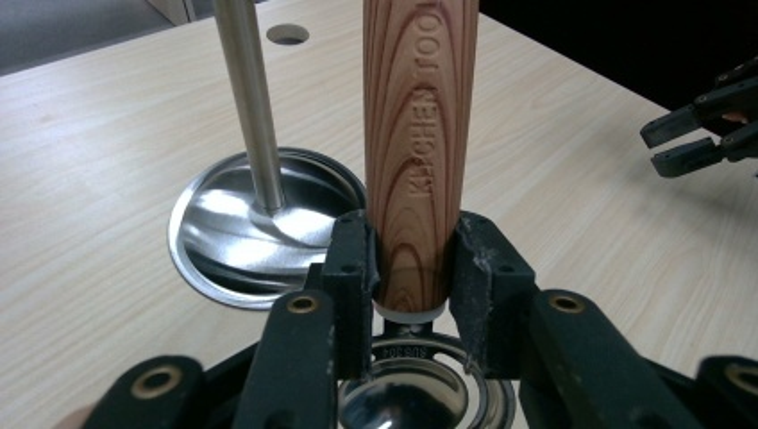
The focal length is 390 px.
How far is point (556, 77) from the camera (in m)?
0.458
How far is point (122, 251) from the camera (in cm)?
25.9
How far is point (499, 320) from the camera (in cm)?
7.8
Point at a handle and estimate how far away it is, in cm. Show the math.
Location: (421, 134)
Opposite edges: (365, 160), (463, 160)
Size in the image = 463 − 365 = 98 px
Real size ≈ 2.3 cm
Depth = focal length × real size / size in the image = 390 × 2.3 / 98 = 9.2 cm
